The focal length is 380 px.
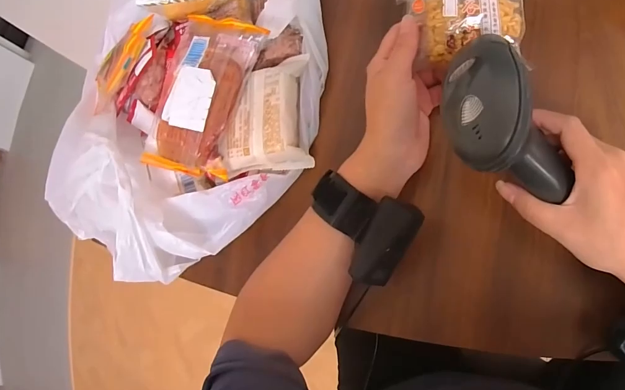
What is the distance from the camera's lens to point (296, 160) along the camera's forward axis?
0.365m

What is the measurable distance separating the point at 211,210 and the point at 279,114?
0.111 metres

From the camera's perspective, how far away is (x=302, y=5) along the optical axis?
15.10 inches

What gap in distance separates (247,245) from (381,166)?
0.179m

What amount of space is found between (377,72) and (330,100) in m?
0.097

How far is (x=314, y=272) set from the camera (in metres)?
0.303

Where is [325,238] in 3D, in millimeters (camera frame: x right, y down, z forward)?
(10, 35, 308)

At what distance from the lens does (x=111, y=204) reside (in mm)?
333

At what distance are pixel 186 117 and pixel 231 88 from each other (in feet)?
0.165

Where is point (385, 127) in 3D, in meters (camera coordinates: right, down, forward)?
(0.054, -0.051, 0.282)

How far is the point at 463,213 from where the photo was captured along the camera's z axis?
31.6 centimetres

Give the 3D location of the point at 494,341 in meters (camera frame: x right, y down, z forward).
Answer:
(0.149, 0.129, 0.283)

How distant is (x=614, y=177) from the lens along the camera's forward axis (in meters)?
0.181

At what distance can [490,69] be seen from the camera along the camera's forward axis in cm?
21.1

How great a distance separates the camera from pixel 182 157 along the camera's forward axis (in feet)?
1.169

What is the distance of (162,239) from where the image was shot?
34.3 centimetres
